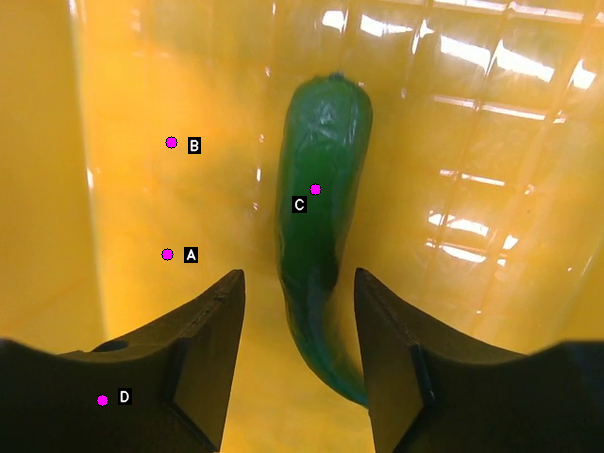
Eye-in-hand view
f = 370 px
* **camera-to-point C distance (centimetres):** 12.6
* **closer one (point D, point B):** point D
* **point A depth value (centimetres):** 18.3
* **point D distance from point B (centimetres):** 12.9
